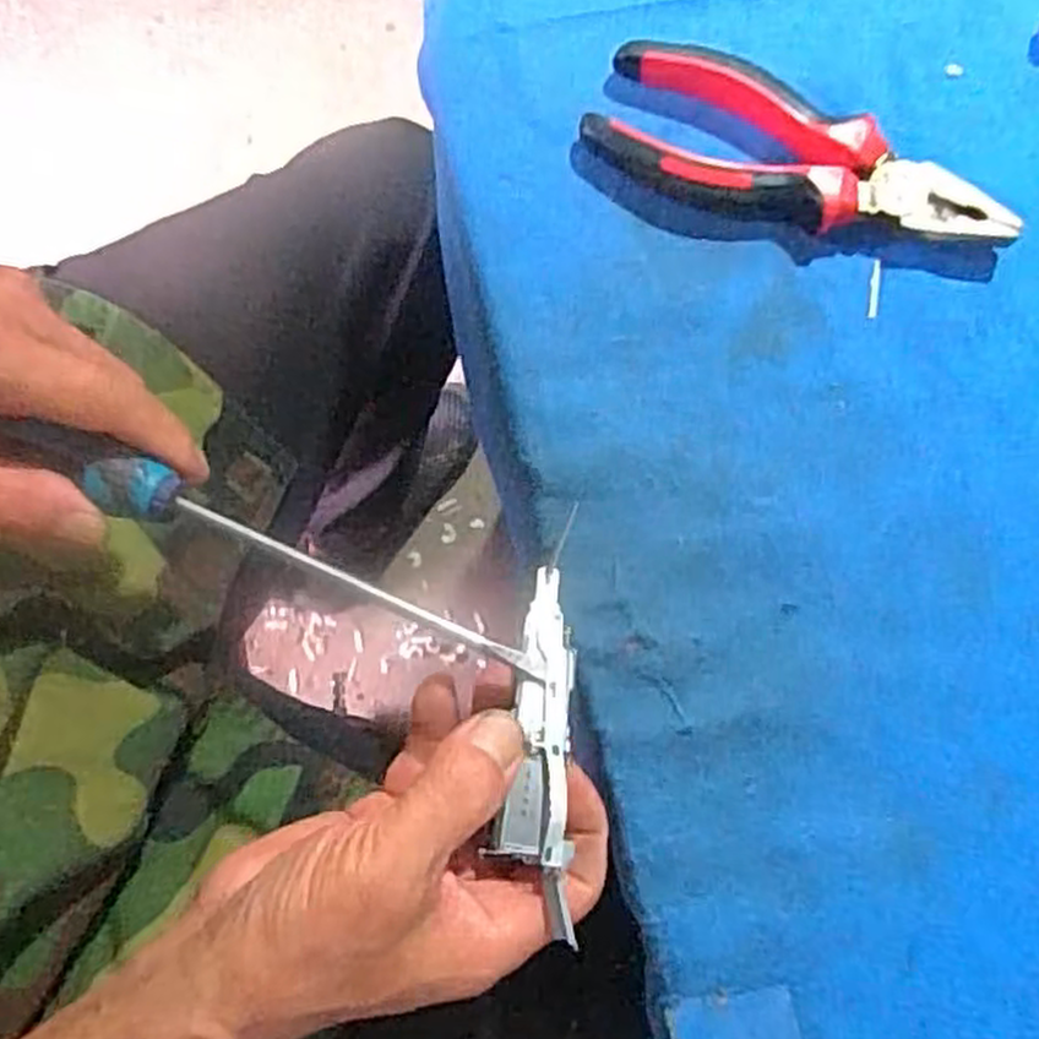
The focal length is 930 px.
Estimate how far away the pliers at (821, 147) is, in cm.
35.0
